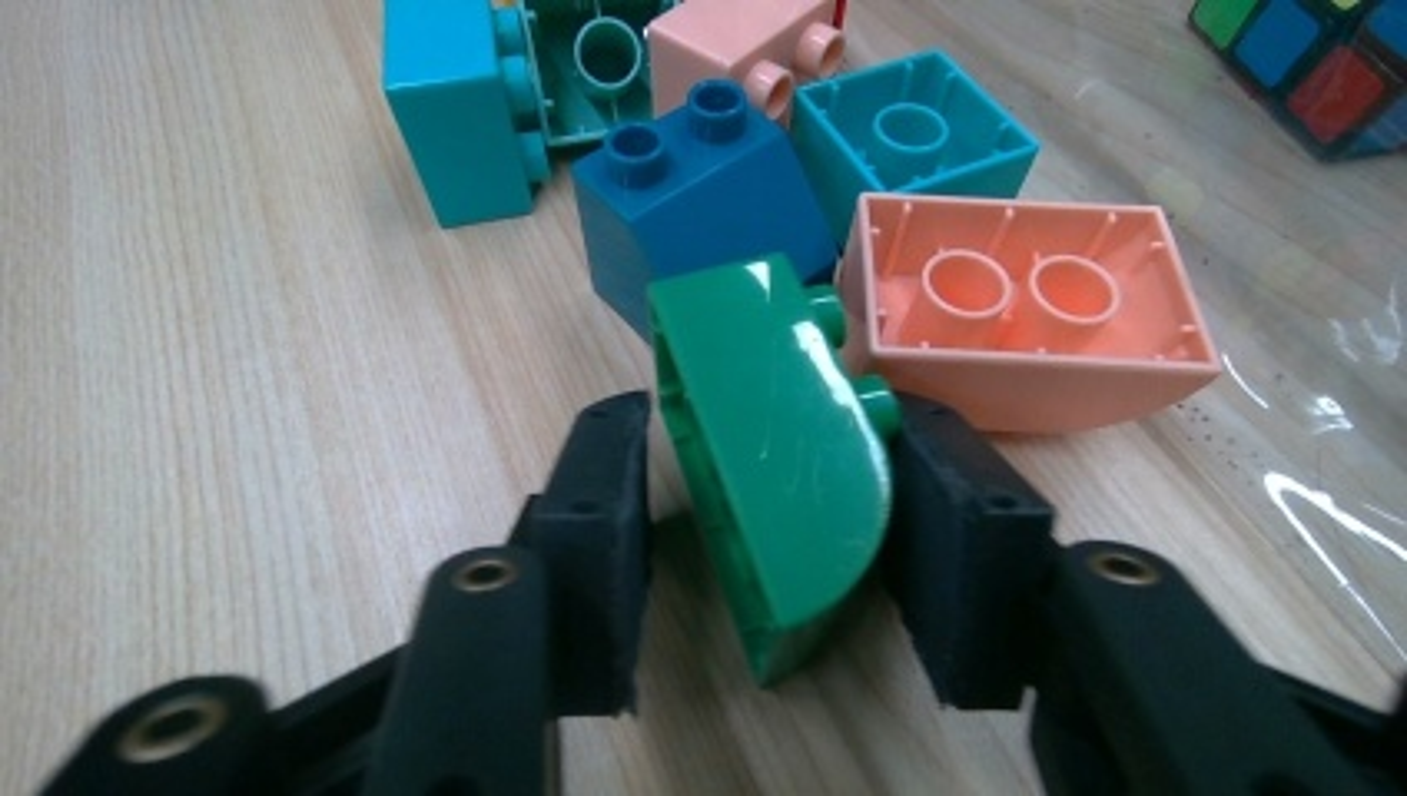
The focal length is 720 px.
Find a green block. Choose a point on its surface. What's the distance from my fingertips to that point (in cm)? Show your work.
Where the fingertips would meet: pixel (759, 453), depth ≈ 11.2 cm
Green block: pixel (778, 426), depth ≈ 7.9 cm
Ahead = object depth − fingertip depth = 7.9 − 11.2 = -3.3 cm
Right of the fingertips ≈ -0.1 cm
Down from the fingertips ≈ -0.5 cm
Total distance = √(ahead² + right² + down²) = √((-3.3)² + (-0.1)² + (-0.5)²) = 3.3 cm
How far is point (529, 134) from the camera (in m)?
0.139
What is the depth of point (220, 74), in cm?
17.0
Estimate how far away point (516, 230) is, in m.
0.144
